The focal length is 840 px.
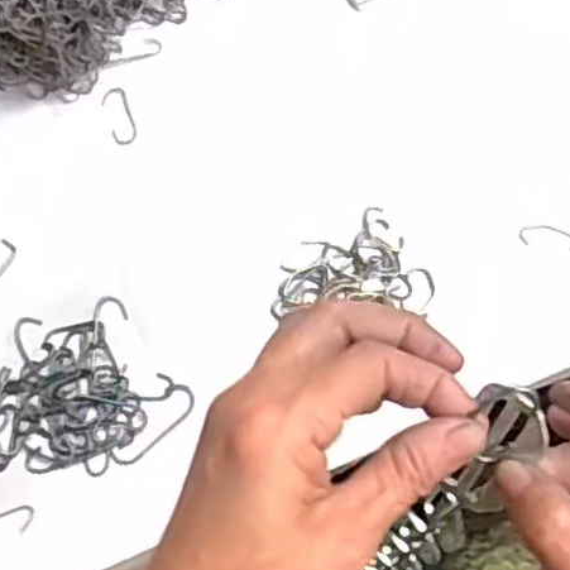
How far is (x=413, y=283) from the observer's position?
478 mm

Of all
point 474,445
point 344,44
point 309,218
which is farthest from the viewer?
point 344,44

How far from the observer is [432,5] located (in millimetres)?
552

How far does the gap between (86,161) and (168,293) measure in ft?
0.33

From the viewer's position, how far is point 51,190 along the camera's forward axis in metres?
0.51

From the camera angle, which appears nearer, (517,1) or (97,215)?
(97,215)

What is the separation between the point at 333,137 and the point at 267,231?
0.08 m

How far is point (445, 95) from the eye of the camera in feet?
1.73

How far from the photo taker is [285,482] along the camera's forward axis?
0.24m

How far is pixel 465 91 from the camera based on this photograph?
529 mm

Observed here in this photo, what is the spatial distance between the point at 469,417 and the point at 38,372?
277mm

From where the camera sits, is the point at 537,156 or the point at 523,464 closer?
the point at 523,464

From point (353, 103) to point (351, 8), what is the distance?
2.92 inches

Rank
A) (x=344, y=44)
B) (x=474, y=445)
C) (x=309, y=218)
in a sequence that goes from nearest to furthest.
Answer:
1. (x=474, y=445)
2. (x=309, y=218)
3. (x=344, y=44)

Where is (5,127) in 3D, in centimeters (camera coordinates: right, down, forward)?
(-17.5, -9.9, 52.4)

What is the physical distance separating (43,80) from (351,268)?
22.9 centimetres

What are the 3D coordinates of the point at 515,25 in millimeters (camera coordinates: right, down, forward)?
(151, -170, 546)

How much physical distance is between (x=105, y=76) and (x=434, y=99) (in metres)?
0.21

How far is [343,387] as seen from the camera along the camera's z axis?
0.25 m

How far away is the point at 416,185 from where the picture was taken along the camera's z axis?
501mm

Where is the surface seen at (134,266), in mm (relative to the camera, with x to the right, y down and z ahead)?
(-87, -11, 486)

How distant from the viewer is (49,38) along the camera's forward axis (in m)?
0.49

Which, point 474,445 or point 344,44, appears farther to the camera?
point 344,44
